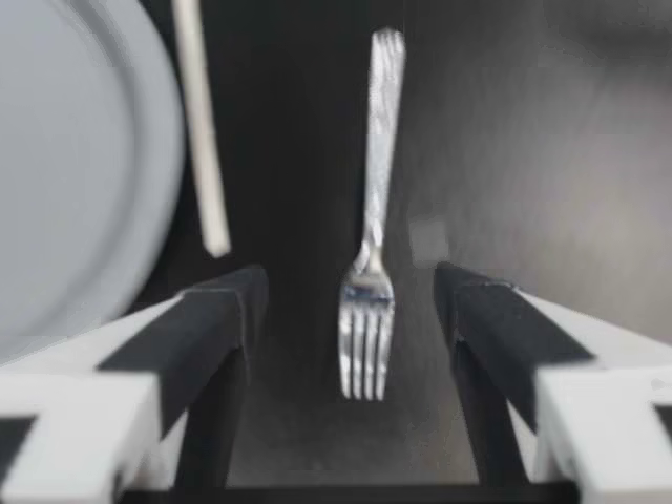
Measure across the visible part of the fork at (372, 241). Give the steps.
Actual span: about 18.8 cm
Edge pixels: (358, 398), (392, 31)
Span in the image = sqrt((392 - 358)^2 + (398 - 31)^2) = 369 px
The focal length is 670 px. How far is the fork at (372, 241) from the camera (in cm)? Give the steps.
Depth = focal length * actual span / span in the image = 670 * 18.8 / 369 = 34.1 cm
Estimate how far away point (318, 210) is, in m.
0.337
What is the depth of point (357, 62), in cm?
33.7
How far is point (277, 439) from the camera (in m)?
0.346
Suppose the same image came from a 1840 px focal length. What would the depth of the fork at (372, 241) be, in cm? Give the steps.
Depth = focal length * actual span / span in the image = 1840 * 18.8 / 369 = 93.7 cm
